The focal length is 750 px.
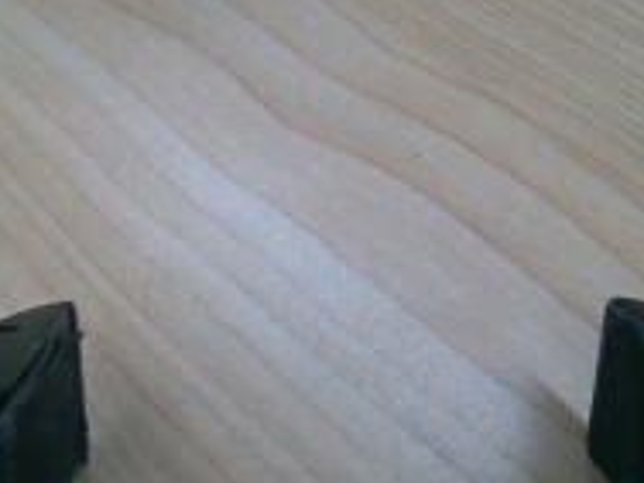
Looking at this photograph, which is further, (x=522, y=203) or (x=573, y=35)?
(x=573, y=35)

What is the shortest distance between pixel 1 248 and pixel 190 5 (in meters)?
0.065

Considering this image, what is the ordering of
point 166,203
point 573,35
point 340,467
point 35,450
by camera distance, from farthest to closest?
point 573,35 → point 166,203 → point 340,467 → point 35,450

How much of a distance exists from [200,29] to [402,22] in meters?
0.040

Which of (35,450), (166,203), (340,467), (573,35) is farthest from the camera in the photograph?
(573,35)

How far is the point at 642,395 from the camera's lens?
83mm

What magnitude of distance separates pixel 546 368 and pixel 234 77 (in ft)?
0.252

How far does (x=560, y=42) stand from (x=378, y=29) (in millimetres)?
36

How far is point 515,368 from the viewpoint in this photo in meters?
0.112

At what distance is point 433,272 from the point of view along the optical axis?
12.1 centimetres

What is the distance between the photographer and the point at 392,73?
145mm

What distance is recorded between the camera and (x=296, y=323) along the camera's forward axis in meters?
0.114

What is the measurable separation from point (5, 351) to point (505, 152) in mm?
94

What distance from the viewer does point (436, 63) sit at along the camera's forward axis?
0.483 feet

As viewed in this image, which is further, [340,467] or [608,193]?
[608,193]

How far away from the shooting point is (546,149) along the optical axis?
0.137 meters

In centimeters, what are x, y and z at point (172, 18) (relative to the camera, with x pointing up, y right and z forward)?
(4.4, -3.0, 15.0)

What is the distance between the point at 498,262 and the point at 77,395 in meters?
0.070

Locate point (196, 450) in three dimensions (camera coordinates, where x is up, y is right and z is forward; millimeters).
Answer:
(-29, -18, 102)

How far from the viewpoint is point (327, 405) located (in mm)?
107

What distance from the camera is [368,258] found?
4.78 inches

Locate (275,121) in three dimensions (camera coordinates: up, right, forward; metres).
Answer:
(0.022, -0.009, 0.137)

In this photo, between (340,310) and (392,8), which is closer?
(340,310)
